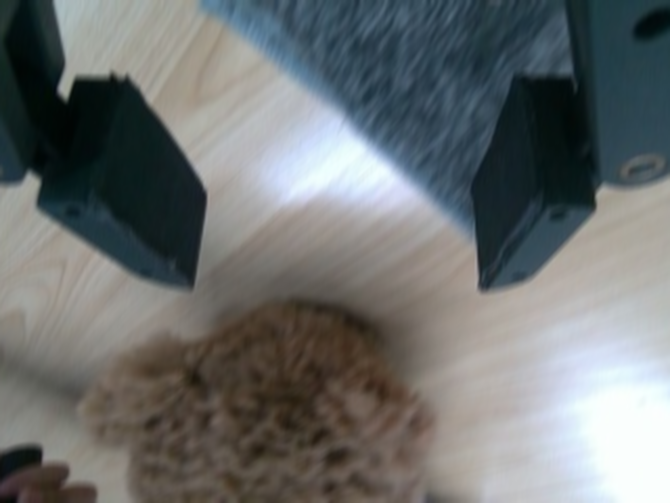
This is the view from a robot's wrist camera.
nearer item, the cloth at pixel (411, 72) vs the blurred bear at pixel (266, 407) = The cloth
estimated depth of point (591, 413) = 25.1 centimeters
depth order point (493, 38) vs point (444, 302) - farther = Point (444, 302)
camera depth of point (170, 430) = 21.1 centimeters
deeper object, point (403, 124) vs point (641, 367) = Point (641, 367)
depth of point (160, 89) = 18.0 centimeters
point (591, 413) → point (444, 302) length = 12.0 centimeters
